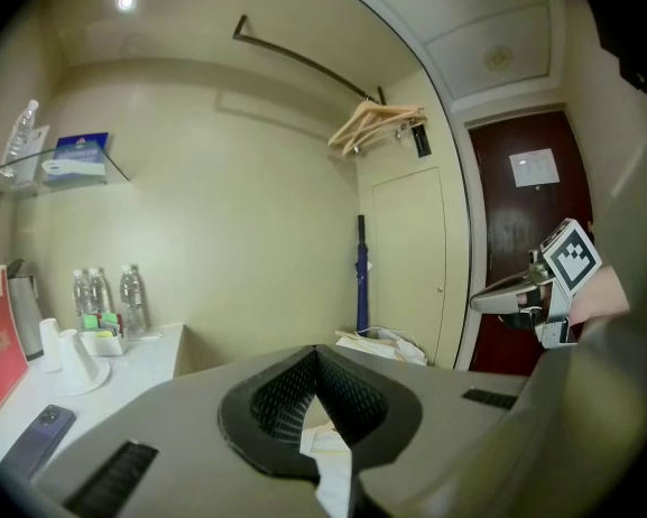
Operator: How far off is the spot at (176,351) from whoever took this picture?
Robot: It's roughly 29.4 cm from the lens.
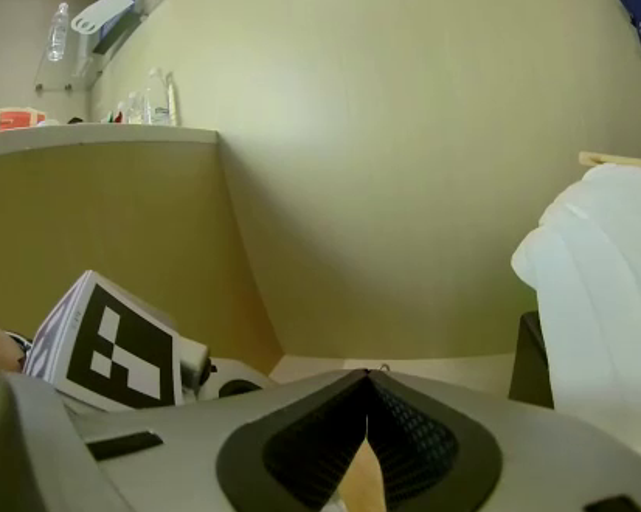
Operator: How far off is the spot at (185,65) from whoever took this picture?
Robot: It's roughly 44.1 cm from the lens.
